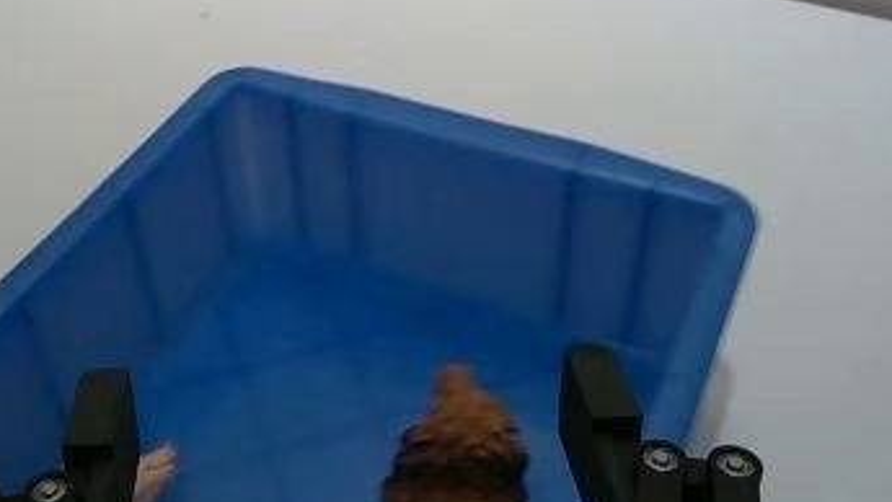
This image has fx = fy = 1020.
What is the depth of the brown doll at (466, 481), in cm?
22.6
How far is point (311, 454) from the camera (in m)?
0.305
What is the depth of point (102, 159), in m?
0.429
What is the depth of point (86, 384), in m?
0.167
